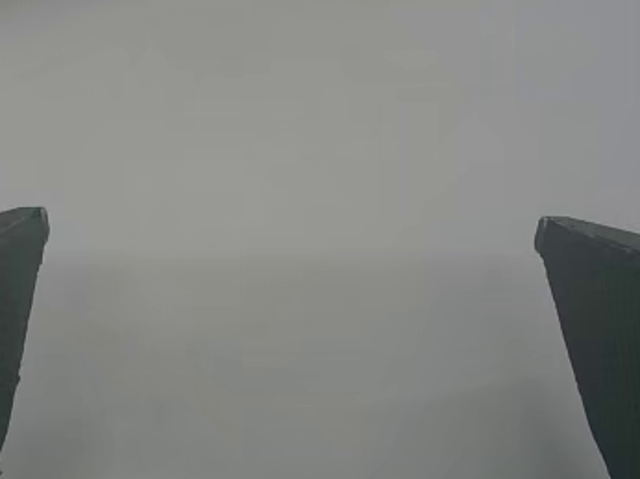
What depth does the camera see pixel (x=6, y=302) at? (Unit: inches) 3.3 in.
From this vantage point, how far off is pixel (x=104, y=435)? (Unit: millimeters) 106 mm.
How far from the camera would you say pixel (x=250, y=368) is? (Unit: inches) 4.6 in.
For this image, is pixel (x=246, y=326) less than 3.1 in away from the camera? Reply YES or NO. NO.
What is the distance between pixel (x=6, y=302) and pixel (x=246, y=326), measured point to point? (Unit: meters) 0.045 m.
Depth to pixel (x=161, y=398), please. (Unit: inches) 4.4 in.
